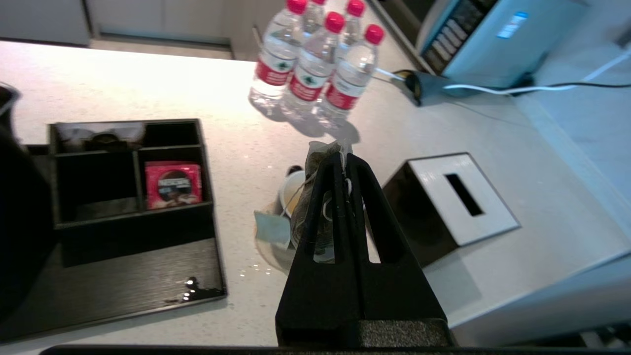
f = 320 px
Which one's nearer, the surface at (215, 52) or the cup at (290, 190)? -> cup at (290, 190)
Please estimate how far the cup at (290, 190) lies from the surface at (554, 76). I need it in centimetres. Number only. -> 87.8
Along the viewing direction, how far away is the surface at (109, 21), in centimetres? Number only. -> 189.8
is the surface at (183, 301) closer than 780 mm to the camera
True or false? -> true
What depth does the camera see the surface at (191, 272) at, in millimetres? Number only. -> 411
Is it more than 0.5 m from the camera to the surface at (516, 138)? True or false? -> true
